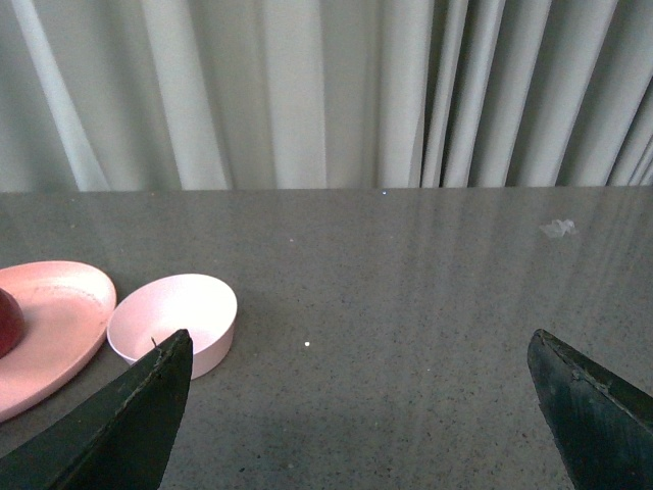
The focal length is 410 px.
- how far is it the pale pleated curtain at (306,91) to the spot at (189,195)
- distance from the pale pleated curtain at (306,91) to the spot at (189,195) is roughly 27.8 cm
- Is the separation between the pale pleated curtain at (306,91) and the camera under 41 cm? Answer yes or no.
- no
- Need depth of the spot at (239,147) from the camera.
- Seen from the camera, the spot at (239,147) lies at a depth of 70.6 cm.
- What depth does the camera see the spot at (453,254) at?
- Seen from the camera, the spot at (453,254) lies at a depth of 54.7 cm.
